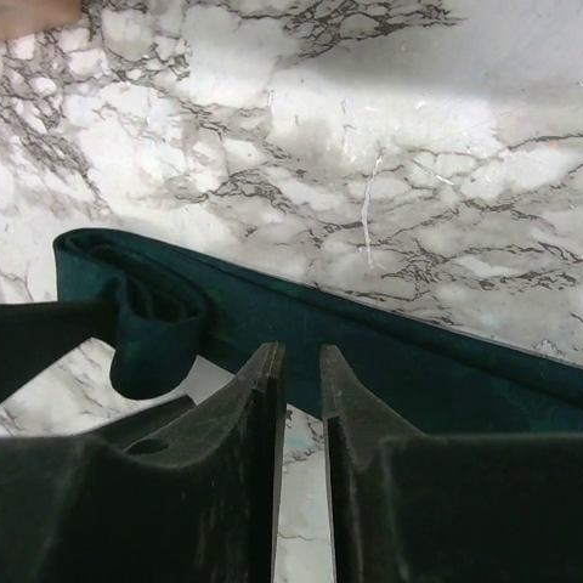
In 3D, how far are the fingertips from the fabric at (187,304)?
8.5 cm
